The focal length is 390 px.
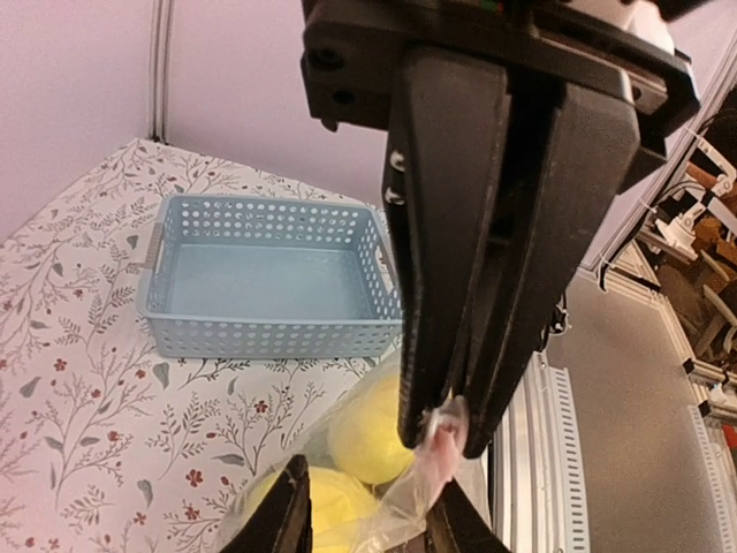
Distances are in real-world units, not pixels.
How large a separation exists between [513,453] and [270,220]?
43.9 cm

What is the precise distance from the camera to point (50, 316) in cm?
37.0

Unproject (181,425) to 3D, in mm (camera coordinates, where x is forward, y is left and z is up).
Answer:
(343, 184, -155)

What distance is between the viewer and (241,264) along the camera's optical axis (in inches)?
20.55

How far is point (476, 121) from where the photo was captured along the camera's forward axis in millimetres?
64

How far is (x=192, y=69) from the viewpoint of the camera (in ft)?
2.174

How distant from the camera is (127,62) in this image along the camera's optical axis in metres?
0.567

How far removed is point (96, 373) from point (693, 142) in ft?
3.298

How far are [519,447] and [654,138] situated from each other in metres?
0.440

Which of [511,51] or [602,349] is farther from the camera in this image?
[602,349]

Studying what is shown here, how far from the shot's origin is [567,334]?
0.603 m

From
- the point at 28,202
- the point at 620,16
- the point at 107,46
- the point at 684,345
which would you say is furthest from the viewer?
the point at 684,345

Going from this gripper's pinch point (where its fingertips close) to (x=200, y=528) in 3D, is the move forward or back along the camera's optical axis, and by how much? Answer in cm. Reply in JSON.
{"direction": "forward", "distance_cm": 18.5}

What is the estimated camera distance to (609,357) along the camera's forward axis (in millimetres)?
590

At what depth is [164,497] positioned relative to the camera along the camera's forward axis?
0.940 feet

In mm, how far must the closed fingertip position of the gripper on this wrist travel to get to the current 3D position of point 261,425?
316

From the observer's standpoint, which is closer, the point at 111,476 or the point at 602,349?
the point at 111,476

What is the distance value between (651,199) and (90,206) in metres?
1.031

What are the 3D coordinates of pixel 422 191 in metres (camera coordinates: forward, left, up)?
(0.067, -0.010, 0.014)

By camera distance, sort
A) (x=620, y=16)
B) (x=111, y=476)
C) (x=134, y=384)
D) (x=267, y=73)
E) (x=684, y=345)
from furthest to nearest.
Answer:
(x=684, y=345), (x=267, y=73), (x=134, y=384), (x=111, y=476), (x=620, y=16)

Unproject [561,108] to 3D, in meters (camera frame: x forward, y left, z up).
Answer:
(0.062, -0.036, 0.030)

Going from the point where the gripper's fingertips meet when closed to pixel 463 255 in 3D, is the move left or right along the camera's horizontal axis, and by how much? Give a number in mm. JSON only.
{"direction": "right", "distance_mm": 17}

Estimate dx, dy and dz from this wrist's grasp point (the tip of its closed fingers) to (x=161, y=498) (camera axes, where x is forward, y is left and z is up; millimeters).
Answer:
(193, 186, -156)

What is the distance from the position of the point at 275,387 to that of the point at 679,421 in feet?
2.275

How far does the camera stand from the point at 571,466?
417 millimetres

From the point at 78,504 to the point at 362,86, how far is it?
40.1 cm
